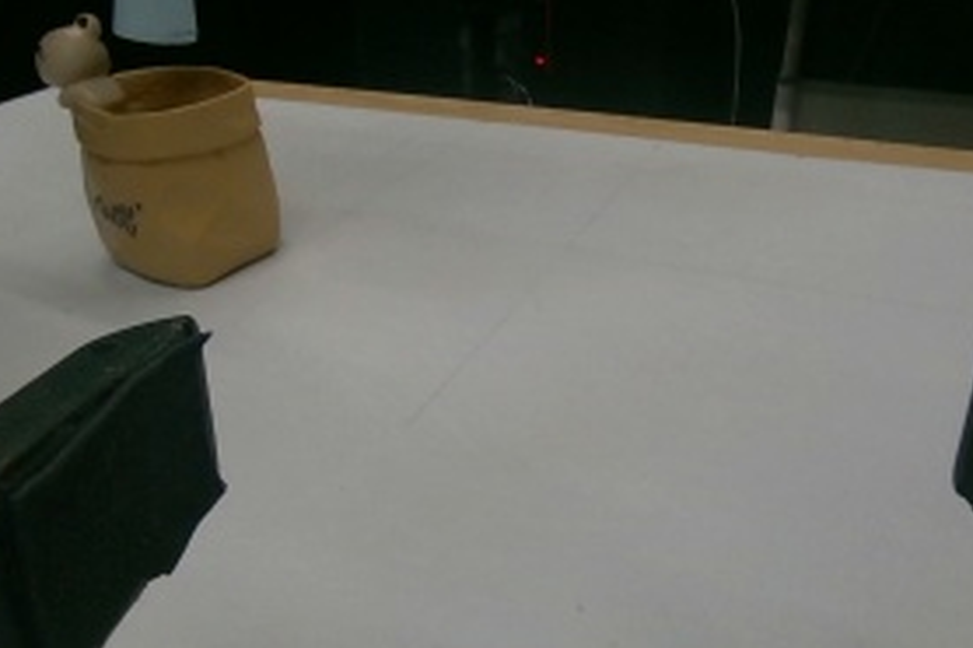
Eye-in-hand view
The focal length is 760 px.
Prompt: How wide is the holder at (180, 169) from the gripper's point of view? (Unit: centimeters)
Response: 7.5 cm

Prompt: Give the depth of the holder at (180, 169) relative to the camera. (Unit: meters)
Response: 0.302 m

